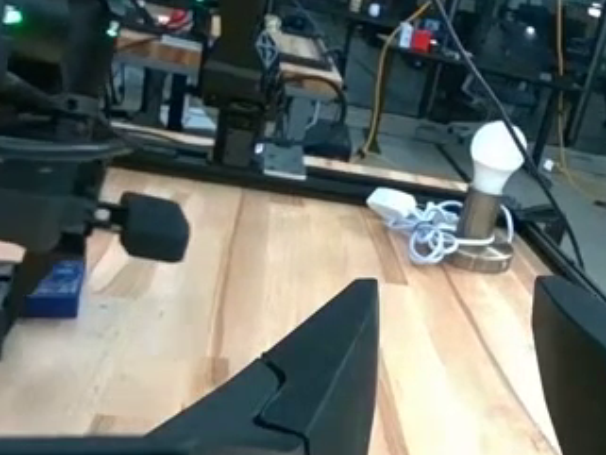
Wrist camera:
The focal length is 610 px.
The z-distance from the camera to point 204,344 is 45 cm.
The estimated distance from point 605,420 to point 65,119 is 33 cm.
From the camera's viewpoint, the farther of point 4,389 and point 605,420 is point 4,389.
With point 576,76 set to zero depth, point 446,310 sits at -369 cm.
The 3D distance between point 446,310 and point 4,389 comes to 34 cm.
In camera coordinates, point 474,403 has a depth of 42 cm.
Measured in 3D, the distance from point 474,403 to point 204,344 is 19 cm.
